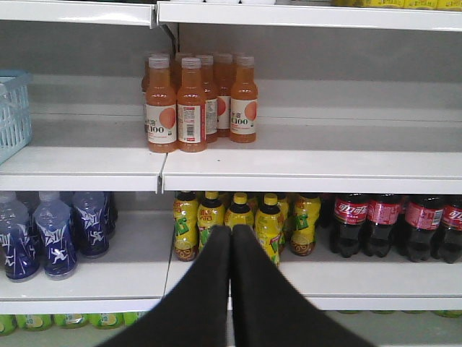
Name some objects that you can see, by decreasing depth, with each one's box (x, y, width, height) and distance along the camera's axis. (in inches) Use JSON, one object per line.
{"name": "green can", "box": [89, 313, 34, 17], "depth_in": 40.0}
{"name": "green can", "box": [53, 314, 36, 15], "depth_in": 39.9}
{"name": "green can", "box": [16, 314, 37, 17], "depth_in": 39.1}
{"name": "cola bottle", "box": [431, 195, 31, 68], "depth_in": 36.1}
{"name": "cola bottle", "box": [330, 193, 39, 64], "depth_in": 35.1}
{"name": "cola bottle", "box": [360, 194, 41, 63], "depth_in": 35.0}
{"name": "yellow bottle", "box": [290, 193, 31, 63], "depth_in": 34.9}
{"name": "cola bottle", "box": [405, 194, 39, 68], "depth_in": 34.6}
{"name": "yellow bottle", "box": [173, 191, 26, 70], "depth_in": 33.4}
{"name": "orange sauce bottle", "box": [214, 53, 19, 84], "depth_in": 33.1}
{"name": "yellow bottle", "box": [197, 192, 28, 60], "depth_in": 32.7}
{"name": "orange sauce bottle", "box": [230, 56, 28, 87], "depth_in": 32.3}
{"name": "yellow bottle", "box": [255, 193, 28, 73], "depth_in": 32.0}
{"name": "yellow bottle", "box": [225, 192, 29, 36], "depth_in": 32.0}
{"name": "orange sauce bottle", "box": [196, 54, 21, 89], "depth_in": 31.5}
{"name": "orange sauce bottle", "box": [177, 57, 30, 95], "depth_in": 29.6}
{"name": "orange sauce bottle", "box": [146, 54, 32, 99], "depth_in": 29.2}

